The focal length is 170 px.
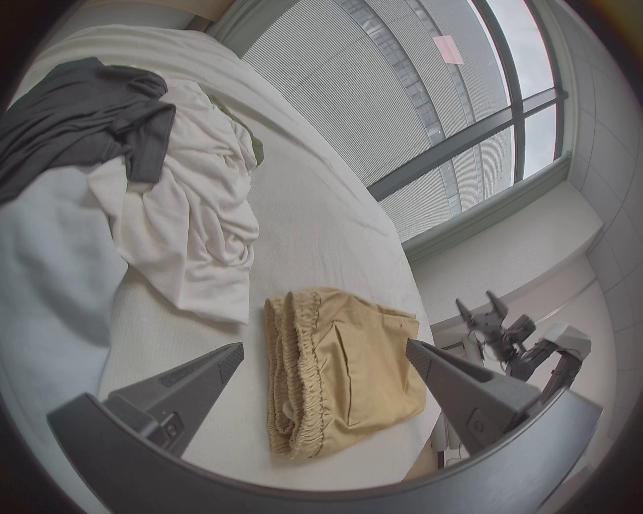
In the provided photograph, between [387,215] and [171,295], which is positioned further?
[387,215]

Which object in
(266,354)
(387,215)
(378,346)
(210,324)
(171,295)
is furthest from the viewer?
(387,215)

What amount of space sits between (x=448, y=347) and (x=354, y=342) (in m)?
2.498

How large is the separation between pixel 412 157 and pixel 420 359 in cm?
156.0

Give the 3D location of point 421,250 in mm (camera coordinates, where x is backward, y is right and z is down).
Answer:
(-1747, 1100, -79)

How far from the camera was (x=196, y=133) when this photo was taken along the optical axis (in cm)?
12.1

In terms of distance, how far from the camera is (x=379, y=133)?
1051mm

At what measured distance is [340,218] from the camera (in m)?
0.451

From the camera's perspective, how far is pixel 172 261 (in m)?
0.103

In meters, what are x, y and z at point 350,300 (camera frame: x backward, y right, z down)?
(-0.256, 0.045, 0.064)

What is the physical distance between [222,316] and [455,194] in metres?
2.089

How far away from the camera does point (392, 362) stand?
0.326 metres

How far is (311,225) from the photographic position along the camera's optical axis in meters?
0.322

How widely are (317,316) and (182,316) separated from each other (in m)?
0.119

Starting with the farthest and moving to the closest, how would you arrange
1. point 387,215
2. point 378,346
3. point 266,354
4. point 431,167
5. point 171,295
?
point 387,215, point 431,167, point 378,346, point 266,354, point 171,295

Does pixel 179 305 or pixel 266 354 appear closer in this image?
pixel 179 305

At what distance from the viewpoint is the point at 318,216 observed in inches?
14.12

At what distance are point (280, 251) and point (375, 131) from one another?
4.221 ft

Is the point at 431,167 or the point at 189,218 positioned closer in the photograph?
the point at 189,218

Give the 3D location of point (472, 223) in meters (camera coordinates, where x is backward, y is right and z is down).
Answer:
(-1.454, 1.592, -0.358)

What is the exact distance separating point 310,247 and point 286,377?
0.199m

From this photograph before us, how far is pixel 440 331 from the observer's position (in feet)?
6.326

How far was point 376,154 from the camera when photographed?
1.179 meters
